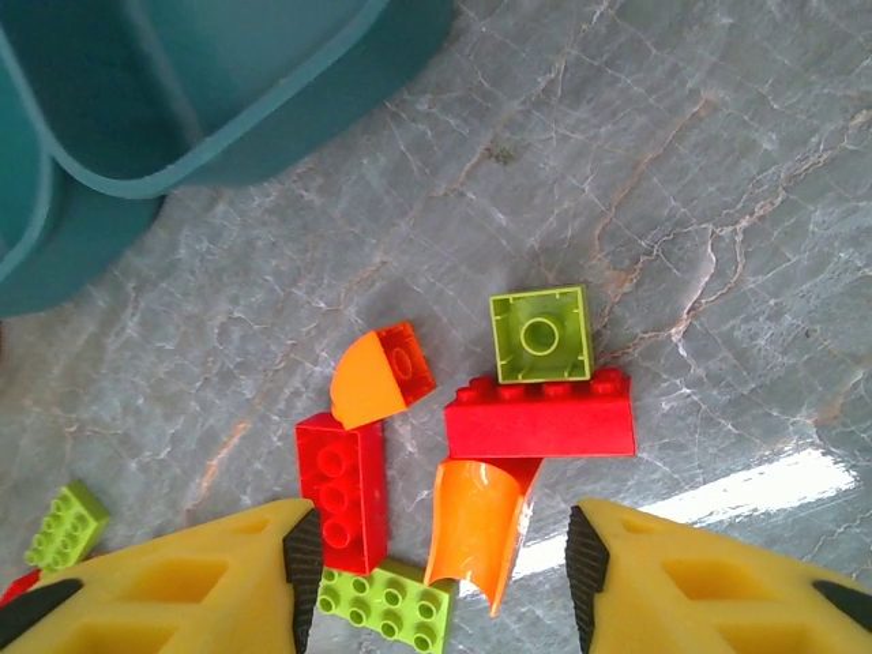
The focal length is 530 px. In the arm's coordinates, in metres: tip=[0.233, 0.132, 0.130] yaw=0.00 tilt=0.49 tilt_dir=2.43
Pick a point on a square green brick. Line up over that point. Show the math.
Square green brick: at (541, 334)
Spot straight below the gripper: (547, 392)
Gap right in the picture ~ -0.005 m
Gap up in the picture ~ 0.017 m
Picture right, in the arm's axes = (cos(yaw), sin(yaw)) = (cos(0.00), sin(0.00)) = (1.000, 0.000)
Picture up, in the arm's axes = (-sin(yaw), cos(yaw)) = (0.000, 1.000)
Move = gap right * picture right + gap up * picture up = -0.005 * (1.000, 0.000) + 0.017 * (0.000, 1.000) = (-0.005, 0.017) m
New position = tip + move = (0.233, 0.132) + (-0.005, 0.017) = (0.228, 0.149) m
Length of the move = sqrt((-0.005)**2 + 0.017**2) = 0.018 m
Already lined up (within 0.02 m)? 0.018 < 0.02, so yes
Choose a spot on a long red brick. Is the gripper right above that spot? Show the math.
Long red brick: at (538, 416)
Spot straight below the gripper: (547, 392)
Gap right in the picture ~ -0.002 m
Gap up in the picture ~ -0.008 m
Picture right, in the arm's axes = (cos(yaw), sin(yaw)) = (cos(0.00), sin(0.00)) = (1.000, 0.000)
Picture up, in the arm's axes = (-sin(yaw), cos(yaw)) = (0.000, 1.000)
Move = gap right * picture right + gap up * picture up = -0.002 * (1.000, 0.000) + (-0.008) * (0.000, 1.000) = (-0.002, -0.008) m
New position = tip + move = (0.233, 0.132) + (-0.002, -0.008) = (0.231, 0.124) m
Length of the move = sqrt((-0.002)**2 + (-0.008)**2) = 0.008 m
Lined up (within 0.02 m)? 0.008 < 0.02, so yes
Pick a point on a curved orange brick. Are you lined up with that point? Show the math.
Curved orange brick: at (477, 523)
Spot straight below the gripper: (547, 392)
Gap right in the picture ~ -0.025 m
Gap up in the picture ~ -0.053 m
Picture right, in the arm's axes = (cos(yaw), sin(yaw)) = (cos(0.00), sin(0.00)) = (1.000, 0.000)
Picture up, in the arm's axes = (-sin(yaw), cos(yaw)) = (0.000, 1.000)
Move = gap right * picture right + gap up * picture up = -0.025 * (1.000, 0.000) + (-0.053) * (0.000, 1.000) = (-0.025, -0.053) m
New position = tip + move = (0.233, 0.132) + (-0.025, -0.053) = (0.208, 0.079) m
Length of the move = sqrt((-0.025)**2 + (-0.053)**2) = 0.059 m
Lined up (within 0.02 m)? 0.059 >= 0.02, so no
